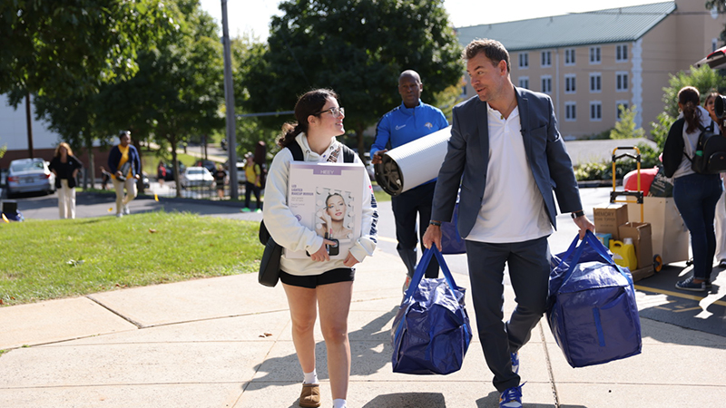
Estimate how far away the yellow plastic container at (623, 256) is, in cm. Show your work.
Edge pixels: (630, 238), (630, 271)
True size: about 33.6 cm
Size in pixels = 271 - 238 = 33 px
Focal length: about 660 px
Distance = focal length * true size / size in pixels = 660 * 33.6 / 33 = 672.0 cm
